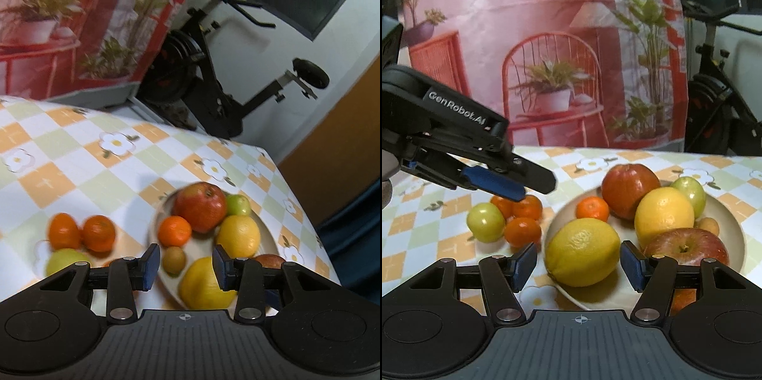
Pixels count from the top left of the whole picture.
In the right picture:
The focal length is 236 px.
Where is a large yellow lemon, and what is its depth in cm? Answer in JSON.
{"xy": [583, 251], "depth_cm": 17.1}
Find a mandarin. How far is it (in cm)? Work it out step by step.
Location: (593, 209)
Edge pixels: (576, 206), (609, 210)
Apparent size = sqrt((609 - 576)^2 + (210 - 206)^2) = 33 px
Real size ≈ 3.6 cm
Depth = focal length * real size / apparent size = 236 * 3.6 / 33 = 25.7 cm
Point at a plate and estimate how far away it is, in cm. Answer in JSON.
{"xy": [733, 222], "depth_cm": 20.1}
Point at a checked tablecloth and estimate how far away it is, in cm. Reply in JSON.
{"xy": [747, 188], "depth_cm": 28.8}
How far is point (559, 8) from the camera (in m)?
0.724
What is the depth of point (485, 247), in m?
0.261
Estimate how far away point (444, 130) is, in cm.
10.8
